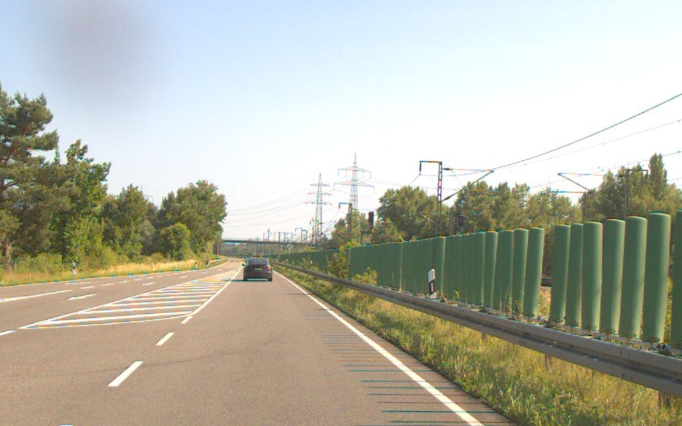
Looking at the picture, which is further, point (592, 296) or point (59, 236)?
point (59, 236)

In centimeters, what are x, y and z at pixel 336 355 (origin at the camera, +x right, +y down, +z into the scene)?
(-8, 215, 1697)

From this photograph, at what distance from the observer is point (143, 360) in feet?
51.5

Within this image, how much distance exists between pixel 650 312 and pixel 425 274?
550 inches

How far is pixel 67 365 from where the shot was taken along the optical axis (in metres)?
14.9

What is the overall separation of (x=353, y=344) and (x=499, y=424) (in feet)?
30.0

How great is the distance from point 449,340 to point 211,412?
8.80 meters

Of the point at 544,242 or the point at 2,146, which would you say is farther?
the point at 2,146

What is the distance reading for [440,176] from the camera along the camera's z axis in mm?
76114

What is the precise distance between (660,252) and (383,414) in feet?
10.1

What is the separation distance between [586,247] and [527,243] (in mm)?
3262

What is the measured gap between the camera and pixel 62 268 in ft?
242

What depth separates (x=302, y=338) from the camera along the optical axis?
20.4 metres

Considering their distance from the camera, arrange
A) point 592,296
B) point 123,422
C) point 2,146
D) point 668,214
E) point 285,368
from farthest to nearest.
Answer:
point 2,146 > point 285,368 > point 592,296 > point 668,214 > point 123,422

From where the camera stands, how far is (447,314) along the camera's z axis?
1965cm

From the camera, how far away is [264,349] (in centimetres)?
1777

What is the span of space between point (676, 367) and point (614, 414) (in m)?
1.21

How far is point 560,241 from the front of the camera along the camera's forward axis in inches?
549

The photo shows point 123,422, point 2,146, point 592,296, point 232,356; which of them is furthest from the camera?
point 2,146

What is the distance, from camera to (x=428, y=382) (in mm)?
13413

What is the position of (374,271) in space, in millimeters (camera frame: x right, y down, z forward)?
(1004, 1692, 32622)

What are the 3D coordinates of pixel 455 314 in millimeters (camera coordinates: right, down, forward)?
(2017, 1707, 19119)
